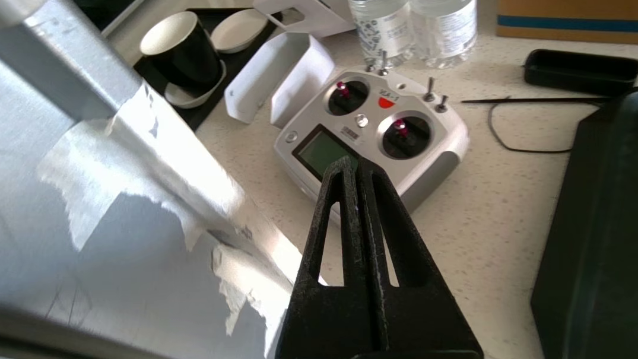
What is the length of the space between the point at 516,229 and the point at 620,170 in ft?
0.372

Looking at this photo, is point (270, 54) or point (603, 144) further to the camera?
point (270, 54)

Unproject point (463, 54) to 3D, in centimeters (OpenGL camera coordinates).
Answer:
(19.0, 16.3, -50.0)

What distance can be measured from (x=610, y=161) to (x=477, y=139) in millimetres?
126

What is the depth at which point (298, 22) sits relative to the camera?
565 mm

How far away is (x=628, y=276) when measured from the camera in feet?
1.012

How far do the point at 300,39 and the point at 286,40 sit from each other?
23 millimetres

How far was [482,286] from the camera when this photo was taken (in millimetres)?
341

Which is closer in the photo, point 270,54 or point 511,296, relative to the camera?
point 511,296

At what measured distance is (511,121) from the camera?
0.429 m

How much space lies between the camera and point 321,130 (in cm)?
44.5

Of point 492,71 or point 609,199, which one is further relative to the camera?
point 492,71

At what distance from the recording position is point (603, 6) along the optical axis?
1.374 feet

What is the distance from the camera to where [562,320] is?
301 mm

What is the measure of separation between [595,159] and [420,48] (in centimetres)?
23.9

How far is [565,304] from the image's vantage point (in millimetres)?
307

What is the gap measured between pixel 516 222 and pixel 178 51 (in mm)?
496

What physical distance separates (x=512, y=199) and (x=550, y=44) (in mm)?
229

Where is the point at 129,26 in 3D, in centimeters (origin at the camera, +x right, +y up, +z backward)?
(-43.6, 35.3, -88.9)

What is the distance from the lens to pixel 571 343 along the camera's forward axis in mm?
292

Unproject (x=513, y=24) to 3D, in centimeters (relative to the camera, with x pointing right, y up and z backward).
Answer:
(24.7, 19.7, -48.3)
